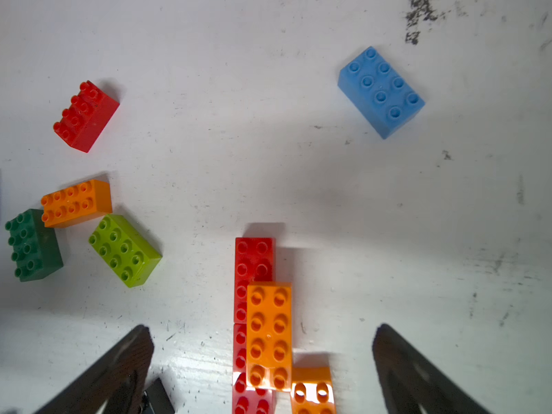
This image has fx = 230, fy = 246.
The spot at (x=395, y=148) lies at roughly 8 in from the camera.
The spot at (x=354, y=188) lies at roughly 8 in from the camera.
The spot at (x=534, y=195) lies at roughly 7 in from the camera.
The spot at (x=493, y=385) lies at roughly 7 in from the camera.
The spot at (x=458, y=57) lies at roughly 8 in from the camera.
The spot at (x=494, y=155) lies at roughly 8 in from the camera.
